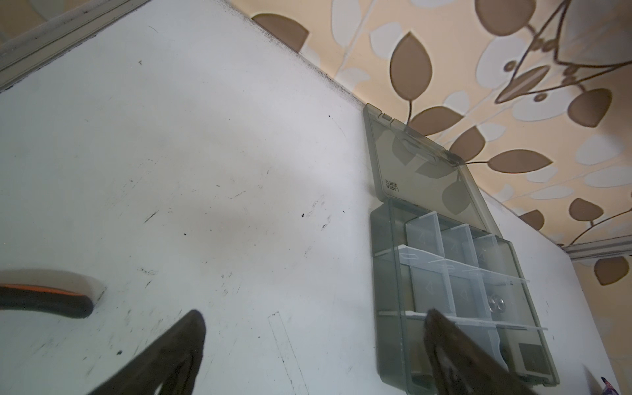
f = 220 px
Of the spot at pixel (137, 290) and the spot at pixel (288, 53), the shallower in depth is the spot at pixel (137, 290).
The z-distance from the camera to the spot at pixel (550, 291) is 51.6 centimeters.
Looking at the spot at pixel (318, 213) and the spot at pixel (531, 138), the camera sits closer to the spot at pixel (318, 213).
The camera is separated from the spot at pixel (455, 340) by 7.5 centimeters.
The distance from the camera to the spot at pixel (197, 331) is 8.9 centimeters.
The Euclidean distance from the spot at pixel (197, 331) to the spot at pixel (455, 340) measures 9.7 centimeters.
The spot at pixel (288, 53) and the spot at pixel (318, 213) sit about 28.2 centimeters from each other.
